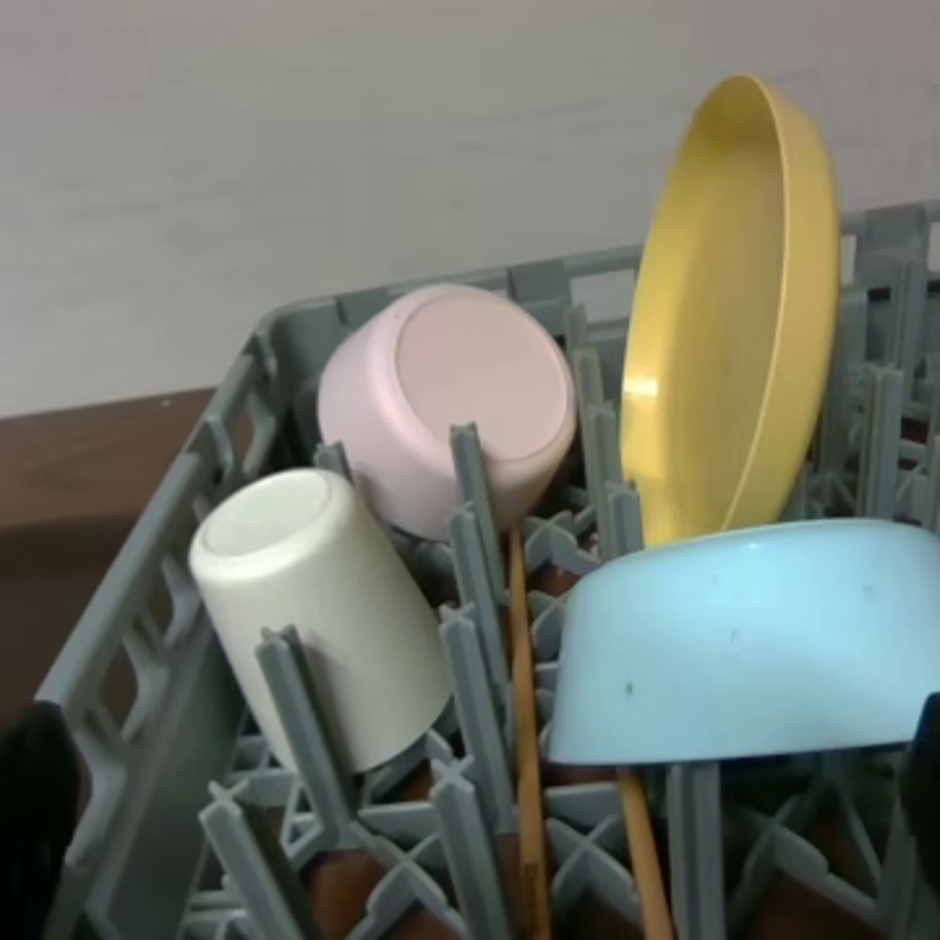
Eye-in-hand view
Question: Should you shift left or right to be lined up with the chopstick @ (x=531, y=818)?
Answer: Right

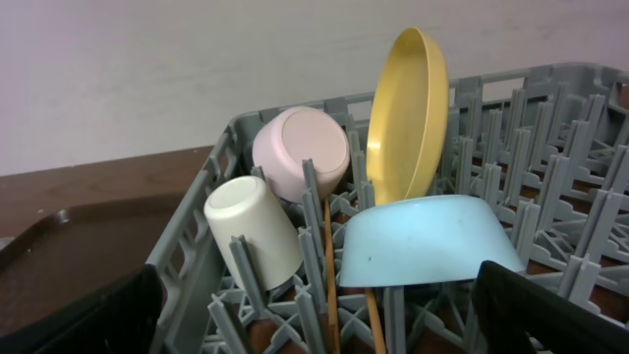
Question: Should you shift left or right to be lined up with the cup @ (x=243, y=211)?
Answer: Left

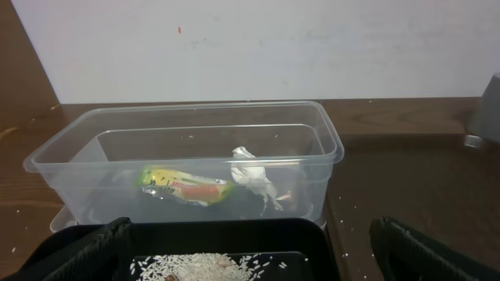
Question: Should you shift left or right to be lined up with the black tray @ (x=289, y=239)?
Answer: Right

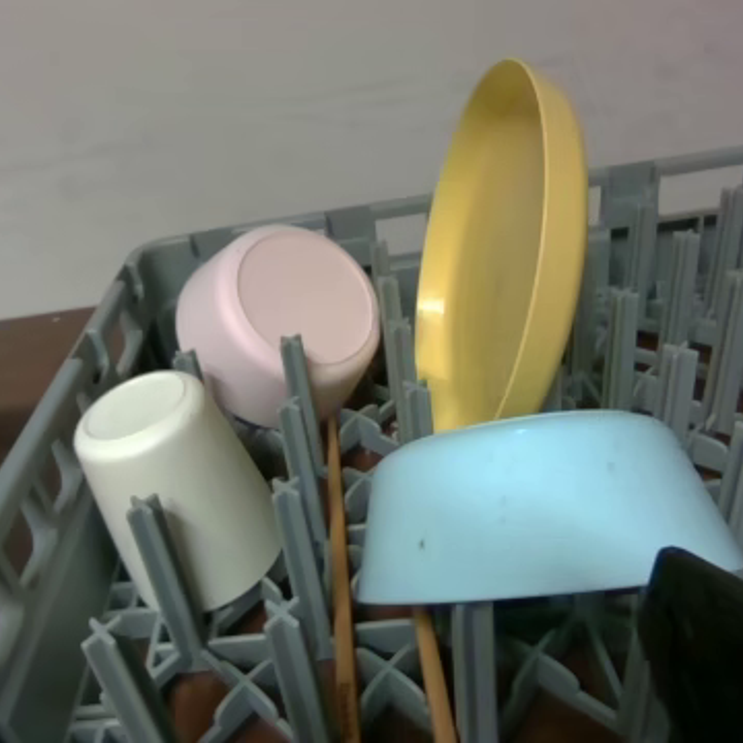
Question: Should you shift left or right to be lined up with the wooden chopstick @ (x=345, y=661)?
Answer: Right

